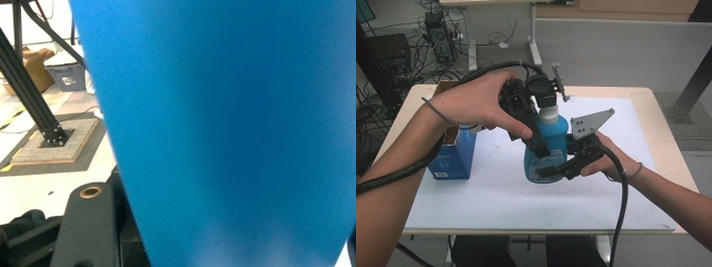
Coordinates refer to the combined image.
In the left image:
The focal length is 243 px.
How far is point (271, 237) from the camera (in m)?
0.060
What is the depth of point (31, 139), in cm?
160.8
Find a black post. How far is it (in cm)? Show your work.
Position in the image: (14, 73)
Endpoints: (6, 79), (25, 68)
Size in pixels = sqrt((25 - 6)^2 + (79 - 68)^2) = 22 px
Physical size ≈ 10.4 cm
Depth = focal length * physical size / size in pixels = 243 * 10.4 / 22 = 114.9 cm
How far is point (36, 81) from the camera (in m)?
2.140
